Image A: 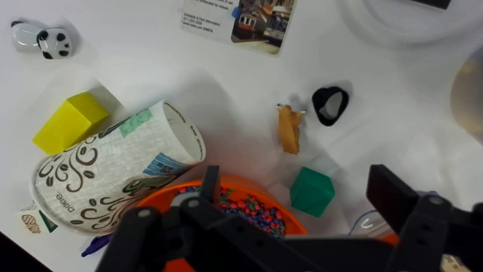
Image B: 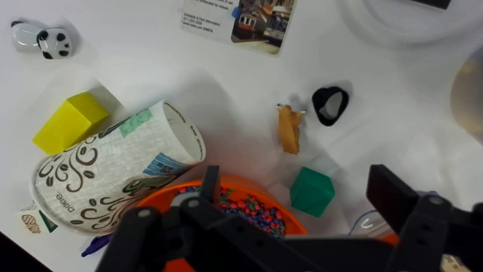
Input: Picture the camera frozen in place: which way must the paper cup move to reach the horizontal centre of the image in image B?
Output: right
